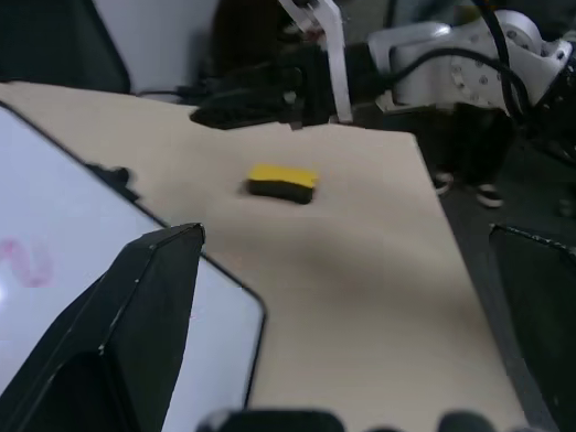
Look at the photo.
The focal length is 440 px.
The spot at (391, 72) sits 29cm from the camera.
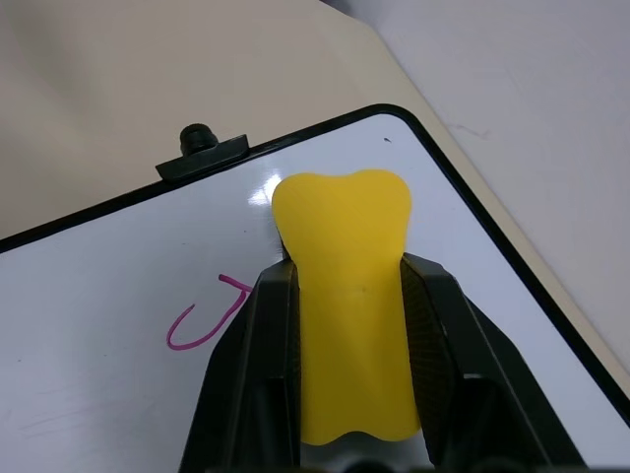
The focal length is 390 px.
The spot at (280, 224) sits 10cm from the camera.
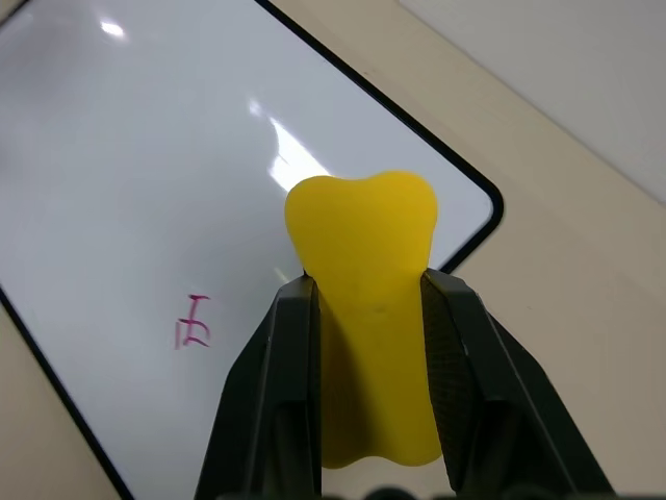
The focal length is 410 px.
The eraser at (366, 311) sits 10cm from the camera.
